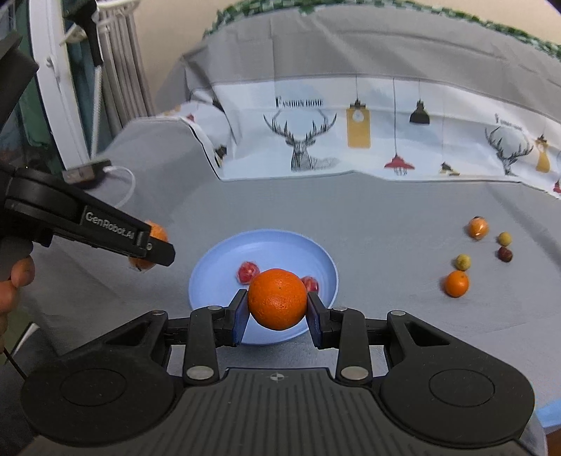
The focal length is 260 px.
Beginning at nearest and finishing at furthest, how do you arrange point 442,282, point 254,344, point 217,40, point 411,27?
point 254,344
point 442,282
point 411,27
point 217,40

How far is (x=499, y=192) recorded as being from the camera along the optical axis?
1.502 feet

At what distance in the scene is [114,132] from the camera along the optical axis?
0.79m

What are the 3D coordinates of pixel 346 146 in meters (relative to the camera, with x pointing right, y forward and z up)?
(0.174, 0.637, 0.229)

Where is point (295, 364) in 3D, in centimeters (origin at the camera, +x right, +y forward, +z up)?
(1.9, 26.6, -14.4)

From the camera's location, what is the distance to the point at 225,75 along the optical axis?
61.5 cm

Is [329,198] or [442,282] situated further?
[329,198]

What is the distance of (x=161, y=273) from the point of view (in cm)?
36.5

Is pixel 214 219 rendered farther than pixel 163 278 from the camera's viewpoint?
Yes

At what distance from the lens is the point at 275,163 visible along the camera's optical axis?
25.31 inches

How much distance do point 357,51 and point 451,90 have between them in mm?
262

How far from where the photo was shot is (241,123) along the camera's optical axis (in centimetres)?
64.3

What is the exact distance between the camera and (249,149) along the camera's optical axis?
66.3cm

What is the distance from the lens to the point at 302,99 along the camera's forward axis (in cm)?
62.2

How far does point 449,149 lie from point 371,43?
1.120 ft

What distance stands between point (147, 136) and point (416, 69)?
0.65m

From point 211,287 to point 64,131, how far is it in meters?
1.05

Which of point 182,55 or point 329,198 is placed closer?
point 329,198

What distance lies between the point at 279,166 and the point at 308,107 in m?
0.18

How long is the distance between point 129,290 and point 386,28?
2.579ft

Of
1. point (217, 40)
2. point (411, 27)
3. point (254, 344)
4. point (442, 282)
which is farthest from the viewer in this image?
point (217, 40)

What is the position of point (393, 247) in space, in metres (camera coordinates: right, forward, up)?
(0.184, 0.393, -0.019)

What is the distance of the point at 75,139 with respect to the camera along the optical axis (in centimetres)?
81.6
